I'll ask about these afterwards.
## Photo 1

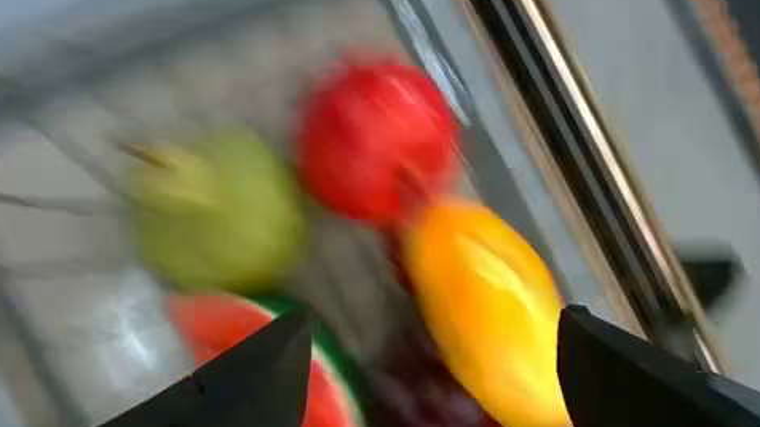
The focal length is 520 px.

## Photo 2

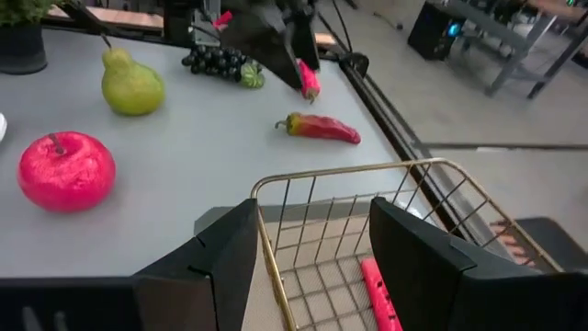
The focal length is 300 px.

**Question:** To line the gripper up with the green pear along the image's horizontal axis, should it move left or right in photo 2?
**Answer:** left

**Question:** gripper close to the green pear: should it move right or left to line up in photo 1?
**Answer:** left

